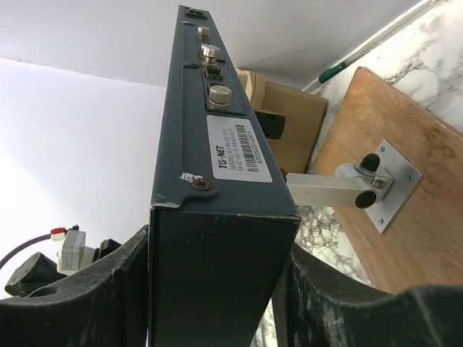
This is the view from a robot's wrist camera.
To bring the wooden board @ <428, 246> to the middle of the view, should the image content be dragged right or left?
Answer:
left
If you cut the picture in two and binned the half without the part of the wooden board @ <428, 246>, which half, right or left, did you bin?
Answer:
left
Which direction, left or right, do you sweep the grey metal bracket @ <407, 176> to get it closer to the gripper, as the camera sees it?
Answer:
left
